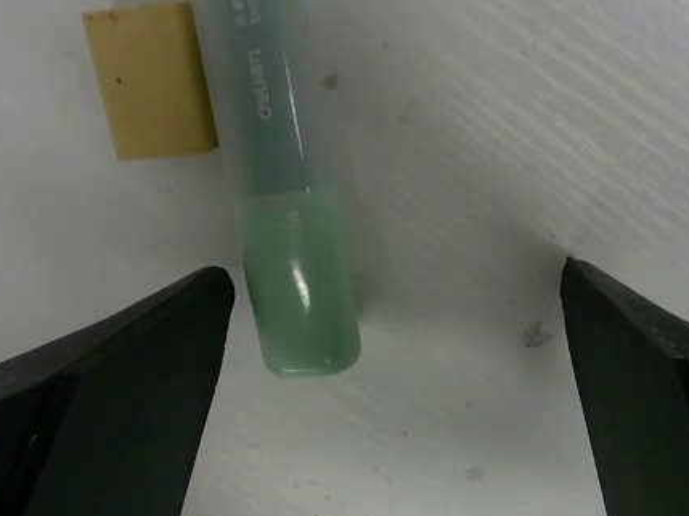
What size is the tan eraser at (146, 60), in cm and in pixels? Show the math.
Actual size ≈ 3.2 cm
Endpoints: (136, 6), (165, 156)
Apparent size = √((165 − 136)² + (156 − 6)²) = 153 px
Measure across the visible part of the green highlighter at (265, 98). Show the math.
Actual size ≈ 2.1 cm
Endpoints: (215, 107), (312, 91)
Apparent size = √((312 − 215)² + (107 − 91)²) = 98 px
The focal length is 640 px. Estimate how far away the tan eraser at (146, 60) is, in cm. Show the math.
Depth = focal length × actual size / apparent size = 640 × 3.2 / 153 = 13.4 cm
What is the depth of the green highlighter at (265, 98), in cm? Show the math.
Depth = focal length × actual size / apparent size = 640 × 2.1 / 98 = 13.7 cm
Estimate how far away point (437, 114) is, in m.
0.141
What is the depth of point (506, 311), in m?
0.155
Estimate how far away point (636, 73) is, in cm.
13.4
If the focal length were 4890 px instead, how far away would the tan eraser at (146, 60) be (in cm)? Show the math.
Depth = focal length × actual size / apparent size = 4890 × 3.2 / 153 = 102.3 cm
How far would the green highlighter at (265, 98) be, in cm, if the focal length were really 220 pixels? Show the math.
Depth = focal length × actual size / apparent size = 220 × 2.1 / 98 = 4.7 cm
